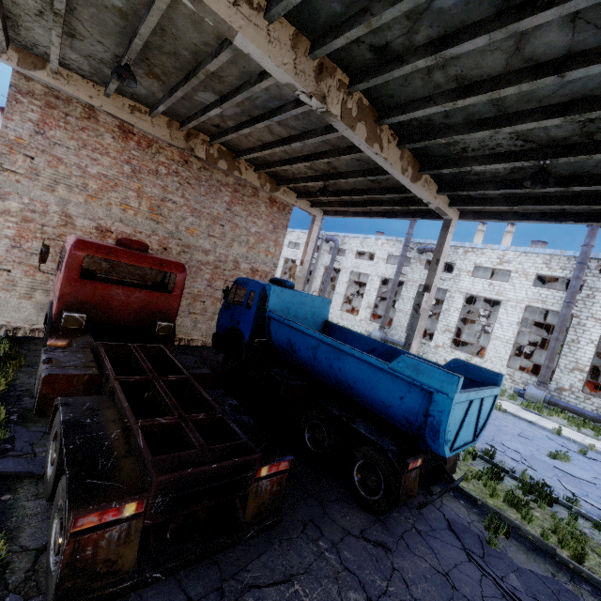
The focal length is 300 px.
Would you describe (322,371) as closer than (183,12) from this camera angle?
No

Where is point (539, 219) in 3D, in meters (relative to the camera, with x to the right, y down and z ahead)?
(7.19, -2.44, 9.04)

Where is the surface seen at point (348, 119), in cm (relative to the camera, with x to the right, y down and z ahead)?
(104, -390, 649)

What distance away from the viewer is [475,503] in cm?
733

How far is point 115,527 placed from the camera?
3123 millimetres

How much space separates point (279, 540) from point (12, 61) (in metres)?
12.8

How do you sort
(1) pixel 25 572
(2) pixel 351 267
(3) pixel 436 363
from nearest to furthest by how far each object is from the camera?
(1) pixel 25 572, (3) pixel 436 363, (2) pixel 351 267

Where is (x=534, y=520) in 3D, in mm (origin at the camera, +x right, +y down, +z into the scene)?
(5525, 5193, 7086)

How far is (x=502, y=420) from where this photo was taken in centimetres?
1526

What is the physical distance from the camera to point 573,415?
65.3 feet

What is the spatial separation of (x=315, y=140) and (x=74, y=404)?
27.5ft

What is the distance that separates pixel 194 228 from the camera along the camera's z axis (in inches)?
495

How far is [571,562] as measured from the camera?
601 centimetres

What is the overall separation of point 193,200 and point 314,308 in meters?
6.73

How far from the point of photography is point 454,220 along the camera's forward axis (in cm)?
1058

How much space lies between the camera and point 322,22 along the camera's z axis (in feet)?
16.6

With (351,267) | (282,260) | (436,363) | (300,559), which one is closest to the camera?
(300,559)

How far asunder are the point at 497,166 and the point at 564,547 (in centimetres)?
863

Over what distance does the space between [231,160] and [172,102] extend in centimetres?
362

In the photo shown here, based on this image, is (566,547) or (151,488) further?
(566,547)

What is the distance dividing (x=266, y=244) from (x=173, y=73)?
26.5 ft

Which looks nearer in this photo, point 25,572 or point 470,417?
point 25,572

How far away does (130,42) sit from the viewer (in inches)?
258
